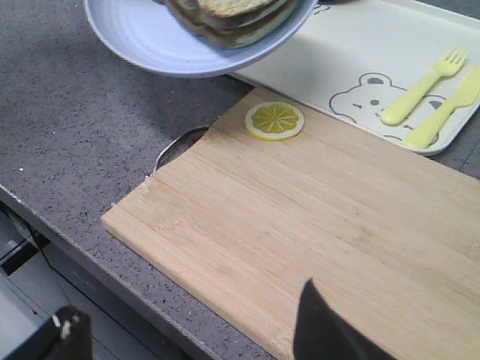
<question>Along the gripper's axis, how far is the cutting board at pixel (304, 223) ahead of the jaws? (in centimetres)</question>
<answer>Approximately 25.8 centimetres</answer>
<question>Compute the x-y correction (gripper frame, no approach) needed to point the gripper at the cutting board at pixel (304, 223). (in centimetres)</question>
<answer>9.9 centimetres to the right, 7.3 centimetres down</answer>
